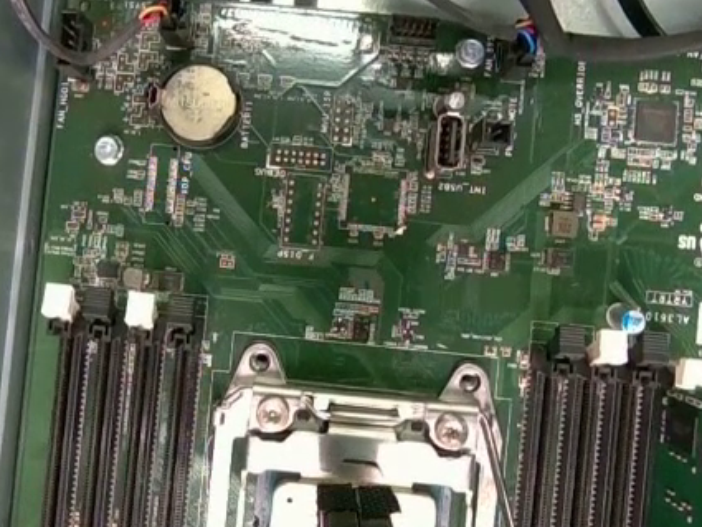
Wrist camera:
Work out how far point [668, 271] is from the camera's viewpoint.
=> 18.1 centimeters
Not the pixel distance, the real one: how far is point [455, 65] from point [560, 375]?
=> 8.5 centimeters
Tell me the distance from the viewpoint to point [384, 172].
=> 17.6 centimeters
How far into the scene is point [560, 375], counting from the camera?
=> 16.8 centimeters
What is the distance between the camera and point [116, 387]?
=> 16.9 centimeters
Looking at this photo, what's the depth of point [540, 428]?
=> 17.7 centimeters
